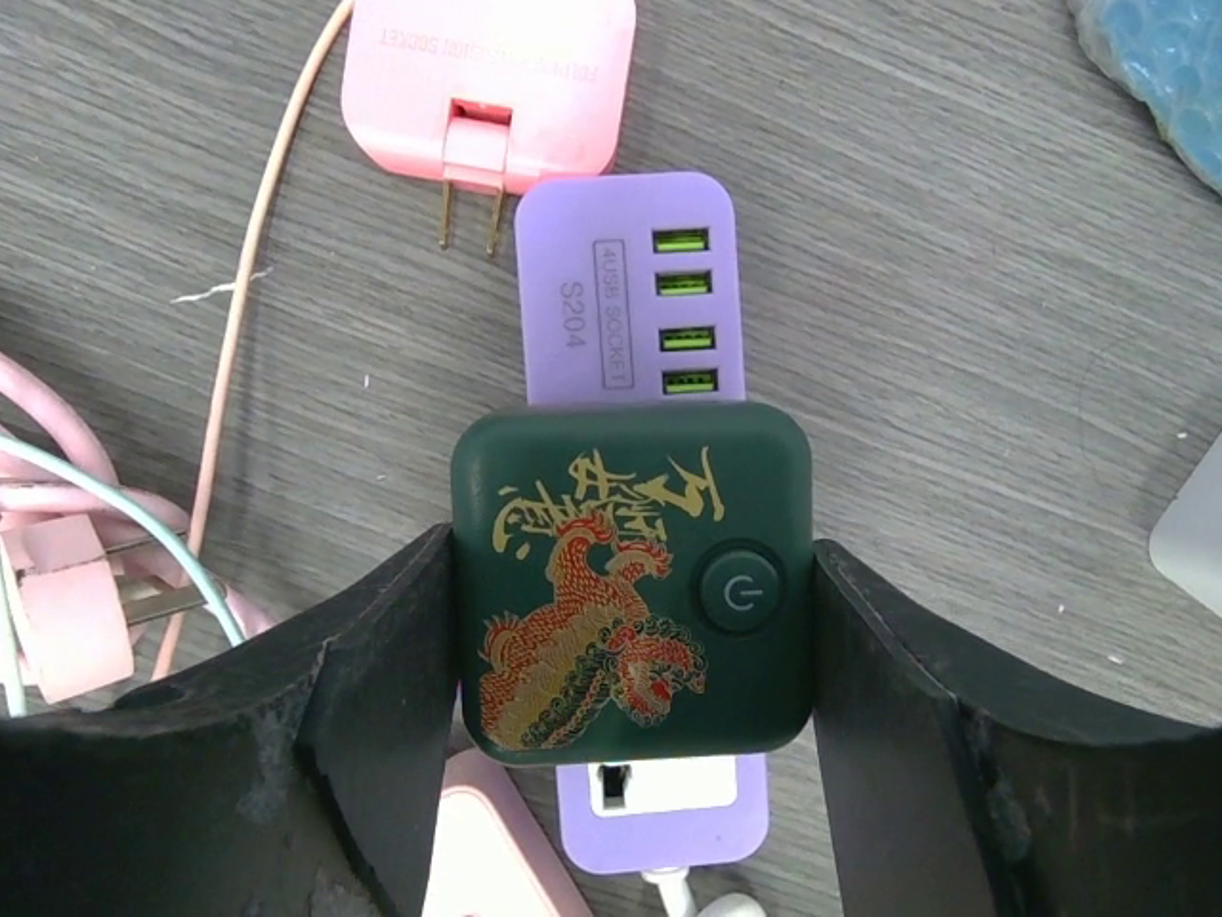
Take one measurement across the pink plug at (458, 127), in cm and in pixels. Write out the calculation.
True span ~ 5.6 cm
Edges: (346, 127), (619, 127)
Span in pixels = 619 - 346 = 273 px
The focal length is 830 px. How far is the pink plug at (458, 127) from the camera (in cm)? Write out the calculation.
Depth = focal length * true span / span in pixels = 830 * 5.6 / 273 = 17.0 cm
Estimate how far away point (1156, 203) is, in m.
0.199
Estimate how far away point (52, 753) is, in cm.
4.6
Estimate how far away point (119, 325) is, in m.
0.182
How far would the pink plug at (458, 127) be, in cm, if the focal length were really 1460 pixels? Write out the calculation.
Depth = focal length * true span / span in pixels = 1460 * 5.6 / 273 = 29.9 cm
